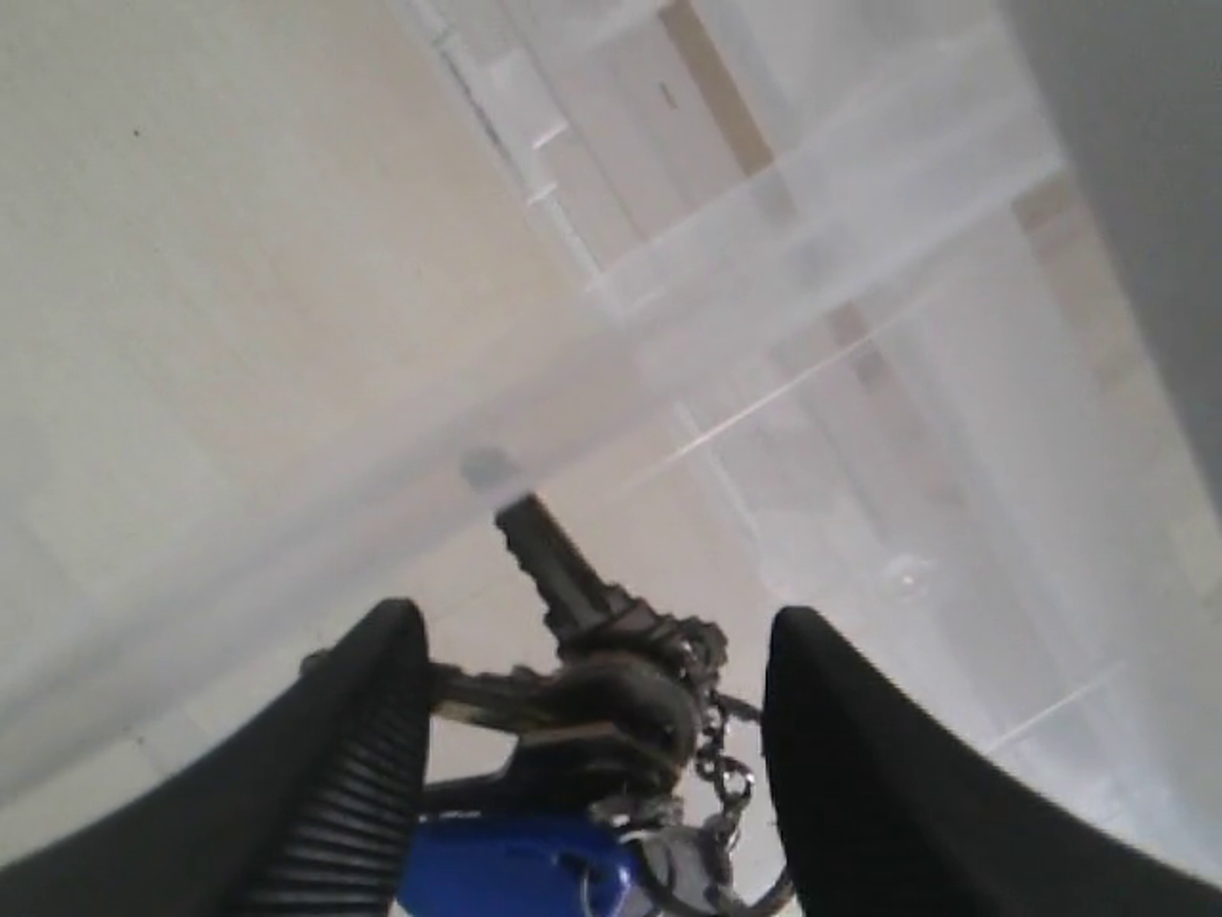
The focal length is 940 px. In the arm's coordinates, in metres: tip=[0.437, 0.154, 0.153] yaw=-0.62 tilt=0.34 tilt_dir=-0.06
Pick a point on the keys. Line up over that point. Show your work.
Keys: pixel (611, 698)
Going straight down, the gripper lands at: (588, 649)
Error right in the picture ~ 0.002 m
Error up in the picture ~ -0.007 m
Picture right, in the arm's axes = (cos(yaw), sin(yaw)) = (cos(-0.62), sin(-0.62)) = (0.814, -0.581)
Picture up, in the arm's axes = (-sin(yaw), cos(yaw)) = (0.581, 0.814)
Move = error right * picture right + error up * picture up = 0.002 * (0.814, -0.581) + (-0.007) * (0.581, 0.814) = (-0.002, -0.007) m
New position = tip + move = (0.437, 0.154) + (-0.002, -0.007) = (0.435, 0.147) m
Length of the move = sqrt((-0.002)**2 + (-0.007)**2) = 0.007 m
Already lined up (within 0.02 m)? 0.007 < 0.02, so yes
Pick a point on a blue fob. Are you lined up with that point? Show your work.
Blue fob: pixel (514, 868)
Going straight down, the gripper lands at: (588, 649)
Error right in the picture ~ -0.011 m
Error up in the picture ~ -0.028 m
Picture right, in the arm's axes = (cos(yaw), sin(yaw)) = (cos(-0.62), sin(-0.62)) = (0.814, -0.581)
Picture up, in the arm's axes = (-sin(yaw), cos(yaw)) = (0.581, 0.814)
Move = error right * picture right + error up * picture up = -0.011 * (0.814, -0.581) + (-0.028) * (0.581, 0.814) = (-0.025, -0.016) m
New position = tip + move = (0.437, 0.154) + (-0.025, -0.016) = (0.412, 0.138) m
Length of the move = sqrt((-0.025)**2 + (-0.016)**2) = 0.030 m
Lined up (within 0.02 m)? 0.030 >= 0.02, so no
